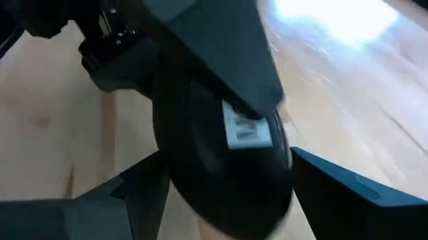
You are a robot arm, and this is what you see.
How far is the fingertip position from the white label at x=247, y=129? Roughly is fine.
The gap is 4 cm.
